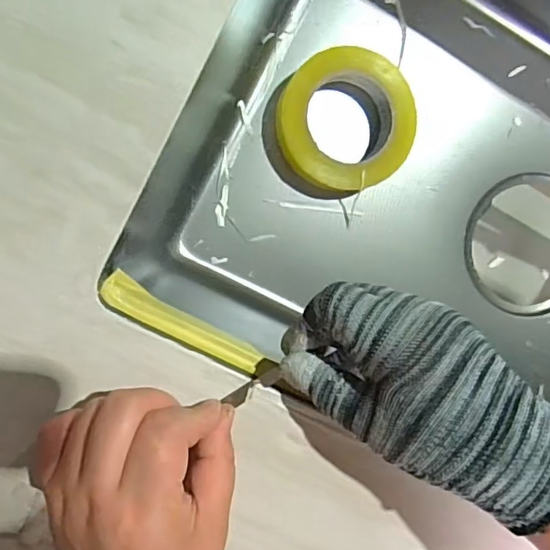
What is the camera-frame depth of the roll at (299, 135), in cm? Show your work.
Edge pixels: (345, 45), (345, 193)
Real size parallel to the image plane ≈ 13.2 cm
Apparent size = 193 - 45 = 148 px
Focal length ≈ 540 px
Depth = focal length * real size / apparent size = 540 * 13.2 / 148 = 48.2 cm
